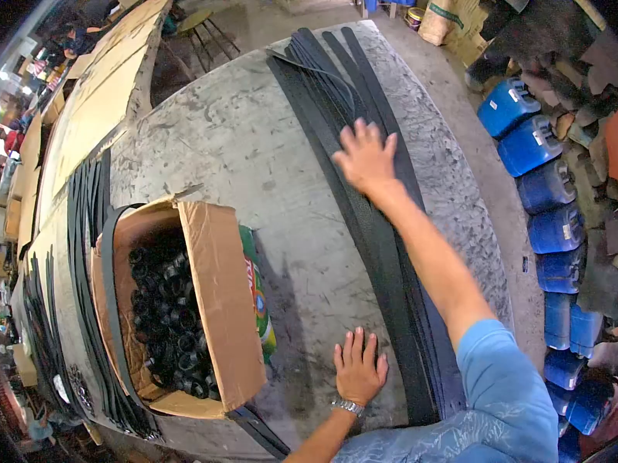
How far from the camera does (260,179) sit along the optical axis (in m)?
0.53

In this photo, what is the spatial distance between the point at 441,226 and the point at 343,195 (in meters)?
0.22

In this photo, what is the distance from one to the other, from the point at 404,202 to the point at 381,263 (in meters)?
0.13

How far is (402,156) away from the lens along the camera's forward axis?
0.48 m

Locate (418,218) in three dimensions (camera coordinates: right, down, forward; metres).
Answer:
(0.183, -0.023, 0.367)

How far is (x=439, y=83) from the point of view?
3.625 feet

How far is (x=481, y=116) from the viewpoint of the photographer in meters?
1.07

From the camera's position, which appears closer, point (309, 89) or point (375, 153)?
point (375, 153)

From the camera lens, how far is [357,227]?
469 mm

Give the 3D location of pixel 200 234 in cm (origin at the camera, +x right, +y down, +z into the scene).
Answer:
(-13.3, 0.2, 27.2)

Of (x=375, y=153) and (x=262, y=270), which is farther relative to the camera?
(x=262, y=270)

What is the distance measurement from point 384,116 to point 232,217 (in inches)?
15.91

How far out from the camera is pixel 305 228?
0.49 m

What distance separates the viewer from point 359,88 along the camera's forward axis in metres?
0.50

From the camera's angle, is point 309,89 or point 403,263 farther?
point 309,89

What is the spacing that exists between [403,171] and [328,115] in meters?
0.21

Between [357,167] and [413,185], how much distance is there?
0.459ft

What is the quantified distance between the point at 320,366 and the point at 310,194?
0.37 metres

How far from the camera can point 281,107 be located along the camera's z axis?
54.3cm

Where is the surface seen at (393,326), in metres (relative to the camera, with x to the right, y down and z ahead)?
(0.171, 0.191, 0.431)

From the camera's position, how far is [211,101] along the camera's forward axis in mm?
587
